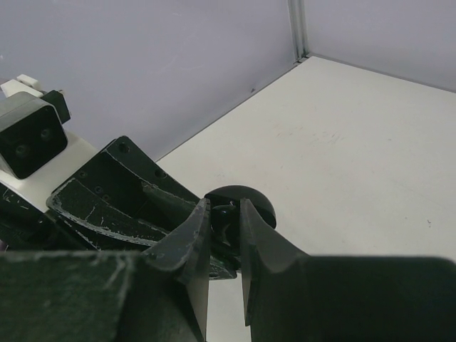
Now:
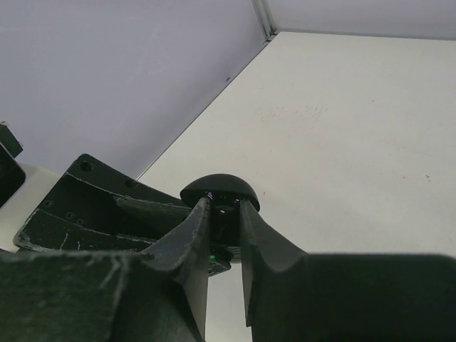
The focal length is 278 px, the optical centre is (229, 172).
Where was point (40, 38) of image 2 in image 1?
[88, 16]
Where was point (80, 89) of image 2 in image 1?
[112, 71]
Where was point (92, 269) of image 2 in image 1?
on the gripper
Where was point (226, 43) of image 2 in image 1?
[258, 56]
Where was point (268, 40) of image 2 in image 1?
[299, 61]
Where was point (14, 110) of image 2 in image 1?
[48, 77]
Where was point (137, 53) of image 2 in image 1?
[173, 49]
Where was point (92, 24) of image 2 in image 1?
[138, 13]
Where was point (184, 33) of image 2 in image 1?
[221, 39]
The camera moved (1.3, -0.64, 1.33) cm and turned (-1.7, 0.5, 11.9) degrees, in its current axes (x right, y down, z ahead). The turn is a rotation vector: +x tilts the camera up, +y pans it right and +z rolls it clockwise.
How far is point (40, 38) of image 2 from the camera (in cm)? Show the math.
Same point in image 1: (88, 16)
Lens distortion: small
Without the rotation = (88, 16) rotated by (1.7, -0.5, -11.9) degrees = (52, 38)
Disparity in x = 52 - 40 = 12 px
Pixels from centre = 52 - 229 = -177 px
Depth = (focal length * move right - pixels from centre * move ahead) / disparity = (278 * 1.3 - (-177) * 1.33) / 12 = (361.4 - (-235.41)) / 12 = 596.81 / 12 = 49.7 cm
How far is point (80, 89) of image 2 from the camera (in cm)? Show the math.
Same point in image 1: (112, 71)
Lens distortion: small
Without the rotation = (112, 71) rotated by (1.7, -0.5, -11.9) degrees = (88, 88)
Disparity in x = 88 - 80 = 8 px, too small to triangulate
Depth by eye ≈ 56.6 cm
